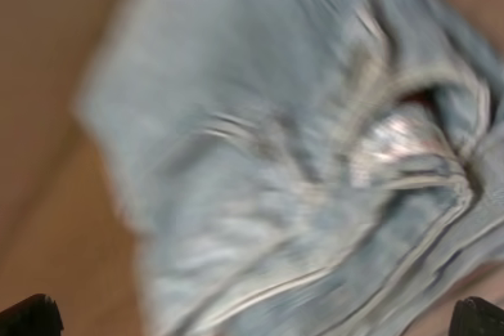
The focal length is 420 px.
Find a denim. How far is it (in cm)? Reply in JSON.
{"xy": [342, 160], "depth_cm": 17.0}
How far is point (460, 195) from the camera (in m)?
0.145
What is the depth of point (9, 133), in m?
0.356
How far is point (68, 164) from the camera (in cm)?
40.4
